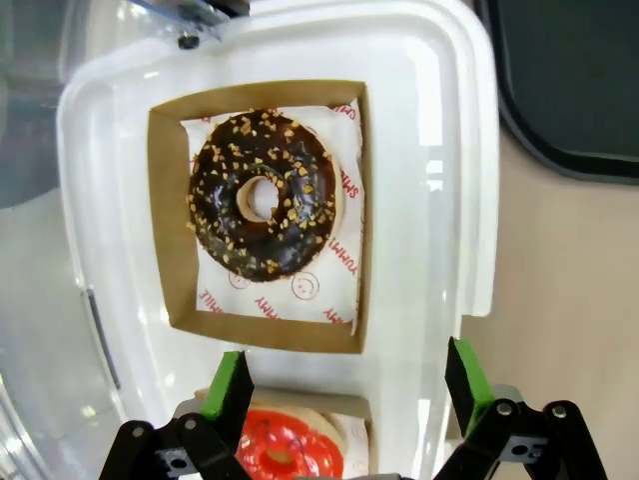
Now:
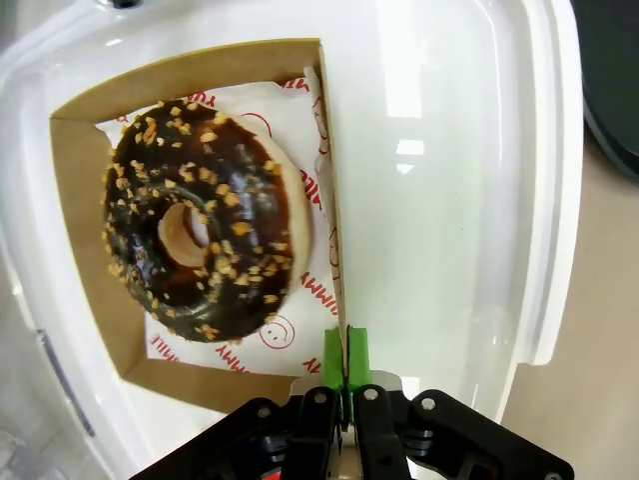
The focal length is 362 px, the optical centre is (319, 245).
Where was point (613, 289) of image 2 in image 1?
[552, 268]
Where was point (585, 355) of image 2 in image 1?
[533, 326]
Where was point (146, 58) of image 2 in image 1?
[197, 84]
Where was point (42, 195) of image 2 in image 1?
[105, 180]
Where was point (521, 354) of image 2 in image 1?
[463, 308]
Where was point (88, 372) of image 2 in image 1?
[124, 329]
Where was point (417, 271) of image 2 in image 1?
[383, 242]
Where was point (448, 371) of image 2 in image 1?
[411, 327]
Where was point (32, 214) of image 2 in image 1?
[94, 195]
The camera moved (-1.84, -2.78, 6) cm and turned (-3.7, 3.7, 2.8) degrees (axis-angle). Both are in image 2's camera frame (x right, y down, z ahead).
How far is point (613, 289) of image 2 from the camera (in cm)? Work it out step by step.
Match in image 1: (552, 268)
Lens distortion: too large to triangulate
Estimated depth ≈ 14.0 cm
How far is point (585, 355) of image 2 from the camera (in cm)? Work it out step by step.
Match in image 1: (533, 326)
Lens distortion: too large to triangulate
Estimated depth ≈ 15.3 cm
